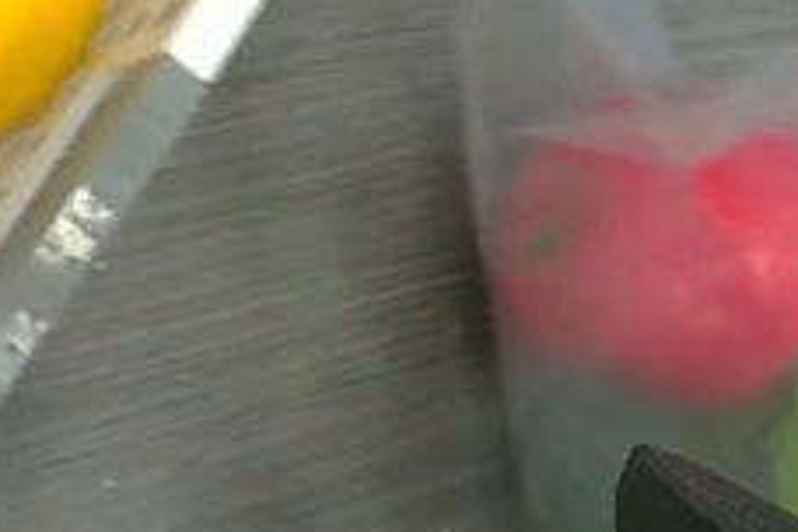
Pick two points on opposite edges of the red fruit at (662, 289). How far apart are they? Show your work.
Real span ≈ 5.4 cm
Edges: (660, 392), (665, 158)
Span in pixels = √((665 − 660)² + (392 − 158)²) = 234 px
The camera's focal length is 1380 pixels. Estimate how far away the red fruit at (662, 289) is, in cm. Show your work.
Depth = focal length × real span / span in pixels = 1380 × 5.4 / 234 = 31.8 cm
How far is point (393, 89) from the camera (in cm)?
36.9
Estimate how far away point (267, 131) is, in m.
0.354
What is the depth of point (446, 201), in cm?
37.5
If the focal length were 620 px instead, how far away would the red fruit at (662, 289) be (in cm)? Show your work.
Depth = focal length × real span / span in pixels = 620 × 5.4 / 234 = 14.3 cm
